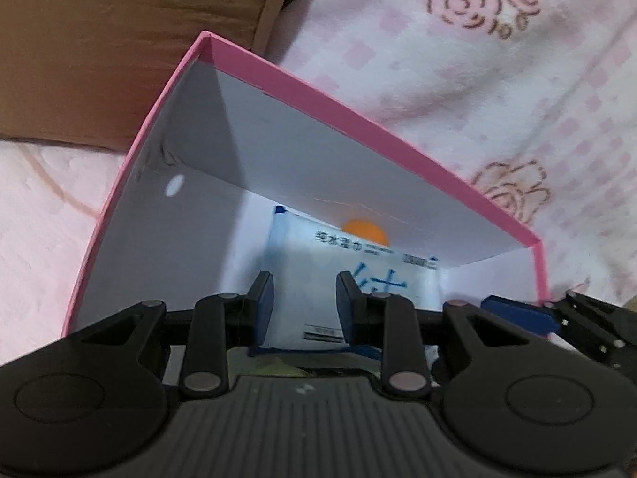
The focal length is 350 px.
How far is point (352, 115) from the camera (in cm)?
15.6
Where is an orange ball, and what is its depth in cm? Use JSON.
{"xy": [369, 229], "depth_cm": 24.0}
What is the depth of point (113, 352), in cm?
6.4
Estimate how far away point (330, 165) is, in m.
0.193
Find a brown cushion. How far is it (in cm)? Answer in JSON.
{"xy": [59, 19], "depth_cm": 11.1}
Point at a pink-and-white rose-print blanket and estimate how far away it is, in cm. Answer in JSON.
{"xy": [510, 41], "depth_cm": 15.2}
